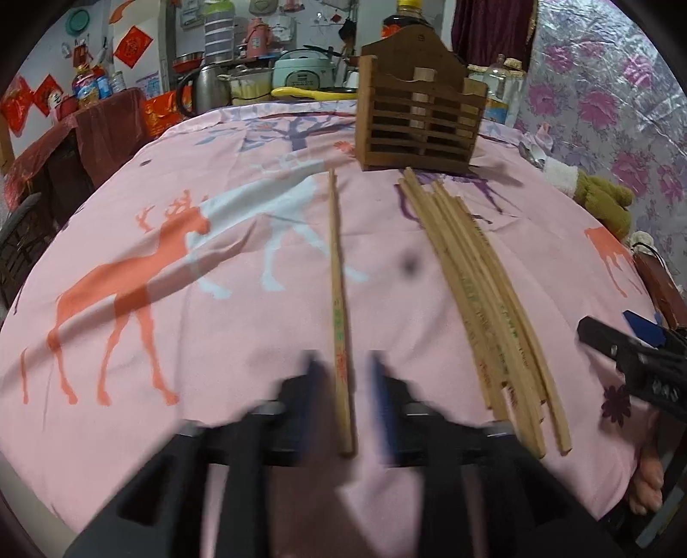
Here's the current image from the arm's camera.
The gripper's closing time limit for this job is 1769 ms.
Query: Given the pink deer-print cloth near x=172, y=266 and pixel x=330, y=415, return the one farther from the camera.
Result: The pink deer-print cloth near x=172, y=266.
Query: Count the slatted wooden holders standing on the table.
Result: One
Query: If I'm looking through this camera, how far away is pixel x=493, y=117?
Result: 60.2 cm.
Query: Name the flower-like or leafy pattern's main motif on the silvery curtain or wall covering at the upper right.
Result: Pink flowers
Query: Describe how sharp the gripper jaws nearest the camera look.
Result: The gripper jaws in the foreground are blurry and out of focus.
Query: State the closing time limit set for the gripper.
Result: 1769 ms
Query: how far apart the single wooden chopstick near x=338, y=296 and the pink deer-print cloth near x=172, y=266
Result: 11.6 cm.
